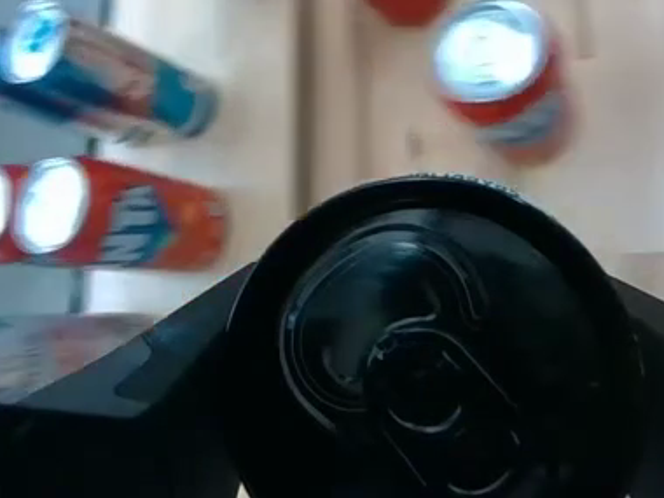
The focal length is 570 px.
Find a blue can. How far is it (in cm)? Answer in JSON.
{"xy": [70, 62], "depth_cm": 32.7}
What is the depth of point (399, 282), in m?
0.078
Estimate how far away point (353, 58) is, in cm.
44.9
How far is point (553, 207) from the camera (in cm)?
36.5
